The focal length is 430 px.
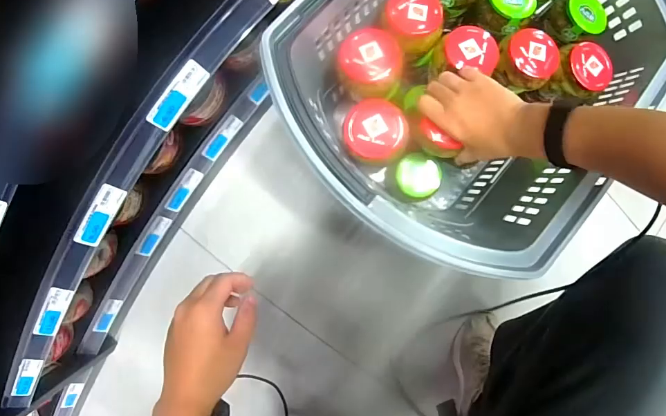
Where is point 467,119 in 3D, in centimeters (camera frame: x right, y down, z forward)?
(14.0, -9.6, 42.6)

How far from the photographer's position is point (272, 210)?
0.776m

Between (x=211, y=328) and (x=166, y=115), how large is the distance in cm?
23.9

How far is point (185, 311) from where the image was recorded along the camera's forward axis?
1.182ft

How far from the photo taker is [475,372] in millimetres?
705

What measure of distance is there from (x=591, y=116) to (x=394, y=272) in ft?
1.733

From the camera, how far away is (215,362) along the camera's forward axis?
0.339 meters

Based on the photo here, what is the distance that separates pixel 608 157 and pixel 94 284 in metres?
0.760

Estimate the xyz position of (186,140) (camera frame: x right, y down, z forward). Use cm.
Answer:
(-22.7, -10.6, 62.3)

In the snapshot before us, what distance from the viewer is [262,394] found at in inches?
30.33

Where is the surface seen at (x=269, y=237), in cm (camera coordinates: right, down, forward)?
(-11.8, 5.3, 77.5)

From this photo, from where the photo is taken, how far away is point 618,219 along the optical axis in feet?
2.516

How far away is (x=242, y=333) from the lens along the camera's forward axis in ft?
1.214

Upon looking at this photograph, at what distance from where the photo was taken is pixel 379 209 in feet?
1.263

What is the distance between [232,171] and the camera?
0.805m
